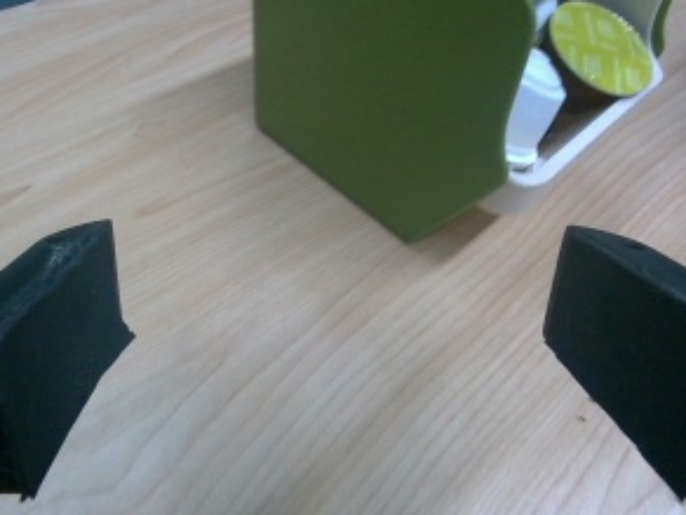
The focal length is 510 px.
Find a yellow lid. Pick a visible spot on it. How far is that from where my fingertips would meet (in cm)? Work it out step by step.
Where the fingertips would meet: at (330, 267), depth ~ 11.4 cm
Yellow lid: at (600, 45), depth ~ 22.9 cm
Forward = object depth - fingertip depth = 22.9 - 11.4 = 11.5 cm
Right of the fingertips ~ 13.2 cm
Down from the fingertips ~ -9.2 cm
Total distance = sqrt(forward**2 + right**2 + down**2) = sqrt(11.5**2 + 13.2**2 + (-9.2)**2) = 19.8 cm
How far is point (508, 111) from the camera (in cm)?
17.2
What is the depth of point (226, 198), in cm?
26.8
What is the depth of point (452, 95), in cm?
18.5
